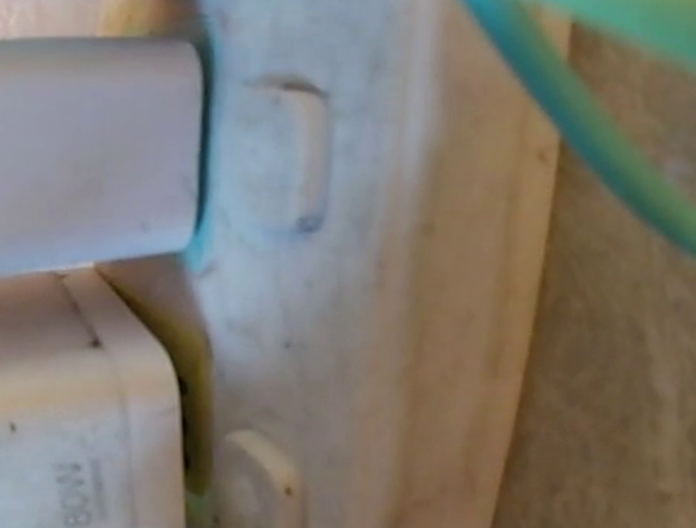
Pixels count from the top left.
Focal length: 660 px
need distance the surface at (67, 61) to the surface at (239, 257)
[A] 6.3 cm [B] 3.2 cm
[B]
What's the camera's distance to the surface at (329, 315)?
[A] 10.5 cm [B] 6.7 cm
[B]
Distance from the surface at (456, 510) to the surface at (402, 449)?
1.8 cm
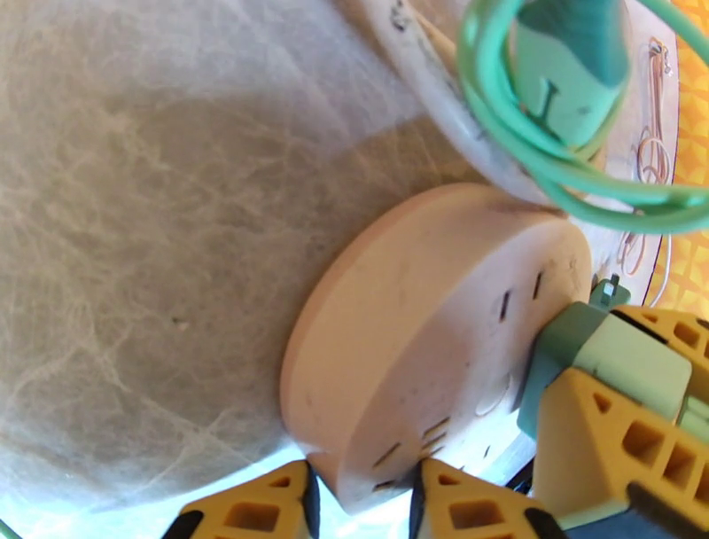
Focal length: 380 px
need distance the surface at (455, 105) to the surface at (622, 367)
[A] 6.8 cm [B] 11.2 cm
[A]
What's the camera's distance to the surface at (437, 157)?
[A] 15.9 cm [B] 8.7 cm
[B]
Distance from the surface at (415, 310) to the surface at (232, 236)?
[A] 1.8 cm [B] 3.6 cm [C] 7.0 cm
[B]
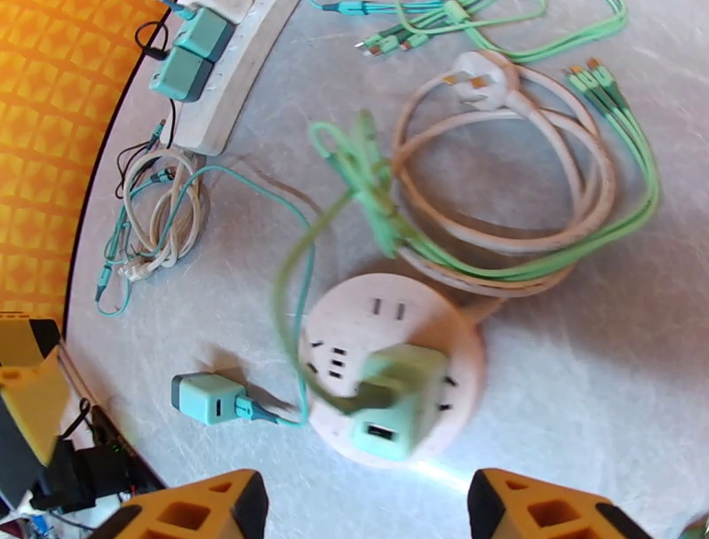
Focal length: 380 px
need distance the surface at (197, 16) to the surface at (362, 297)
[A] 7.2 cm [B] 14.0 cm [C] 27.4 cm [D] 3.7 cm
[C]
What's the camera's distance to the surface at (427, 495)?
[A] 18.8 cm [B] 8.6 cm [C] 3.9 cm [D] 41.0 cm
[A]
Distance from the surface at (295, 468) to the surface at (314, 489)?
2.0 cm
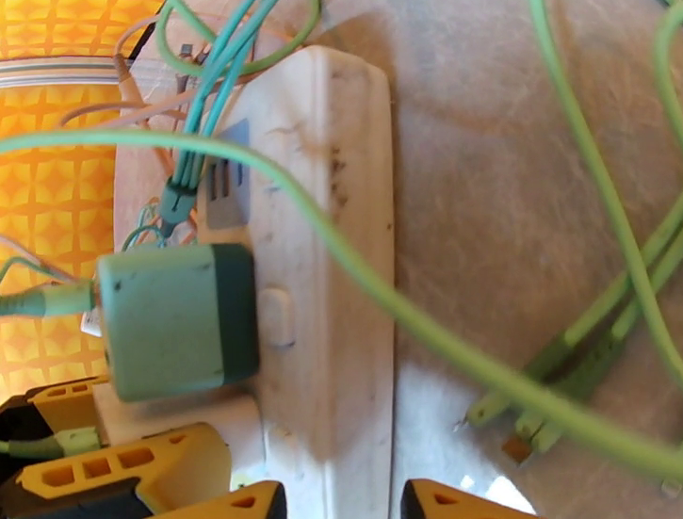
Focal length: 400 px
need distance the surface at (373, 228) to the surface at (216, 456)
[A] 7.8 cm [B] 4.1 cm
[A]
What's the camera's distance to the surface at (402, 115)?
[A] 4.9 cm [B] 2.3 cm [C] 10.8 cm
[C]
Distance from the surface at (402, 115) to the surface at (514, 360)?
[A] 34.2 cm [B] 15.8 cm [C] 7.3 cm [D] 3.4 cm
[C]
